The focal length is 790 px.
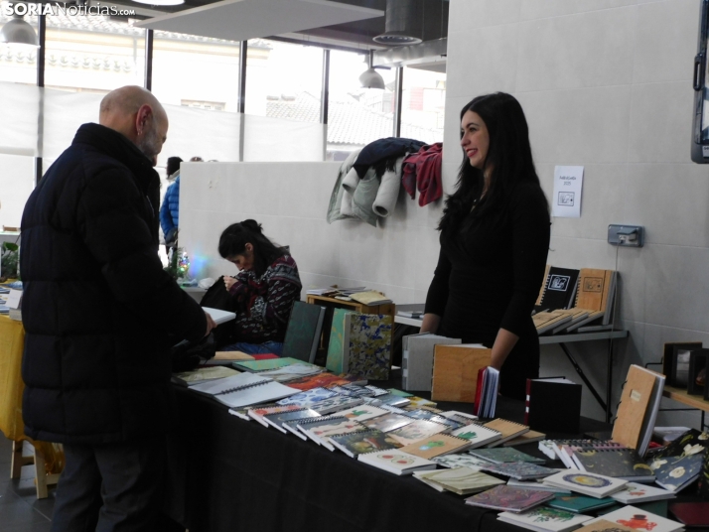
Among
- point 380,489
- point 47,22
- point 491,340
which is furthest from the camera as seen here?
point 47,22

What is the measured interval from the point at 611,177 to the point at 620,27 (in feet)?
2.17

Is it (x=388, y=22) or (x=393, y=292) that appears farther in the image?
(x=388, y=22)

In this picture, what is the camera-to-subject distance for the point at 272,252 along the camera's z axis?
3.98 m

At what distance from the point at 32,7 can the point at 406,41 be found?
4.27 metres

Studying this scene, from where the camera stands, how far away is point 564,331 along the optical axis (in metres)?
3.44

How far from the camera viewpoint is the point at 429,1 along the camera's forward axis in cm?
739

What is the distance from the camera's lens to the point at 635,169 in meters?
3.49

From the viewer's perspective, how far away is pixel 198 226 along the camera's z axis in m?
6.36

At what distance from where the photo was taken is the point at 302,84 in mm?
10500

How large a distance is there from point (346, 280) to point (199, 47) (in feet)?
19.5

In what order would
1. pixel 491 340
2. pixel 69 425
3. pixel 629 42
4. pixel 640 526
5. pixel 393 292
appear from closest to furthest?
1. pixel 640 526
2. pixel 69 425
3. pixel 491 340
4. pixel 629 42
5. pixel 393 292

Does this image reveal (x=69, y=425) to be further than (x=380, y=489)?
Yes

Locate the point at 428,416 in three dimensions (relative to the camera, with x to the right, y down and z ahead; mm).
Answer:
(184, 374, 1972)

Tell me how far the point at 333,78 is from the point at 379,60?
288 cm

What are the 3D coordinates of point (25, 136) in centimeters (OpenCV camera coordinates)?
(-359, -141, 865)

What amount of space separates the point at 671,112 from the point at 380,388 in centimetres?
194

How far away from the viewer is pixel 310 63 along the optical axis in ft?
34.6

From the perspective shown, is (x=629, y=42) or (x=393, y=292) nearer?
(x=629, y=42)

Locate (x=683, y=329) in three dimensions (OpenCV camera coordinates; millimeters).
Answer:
(1408, 270, 3391)

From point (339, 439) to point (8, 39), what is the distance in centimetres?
701

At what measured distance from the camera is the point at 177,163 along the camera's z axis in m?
7.25

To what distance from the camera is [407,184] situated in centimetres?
438
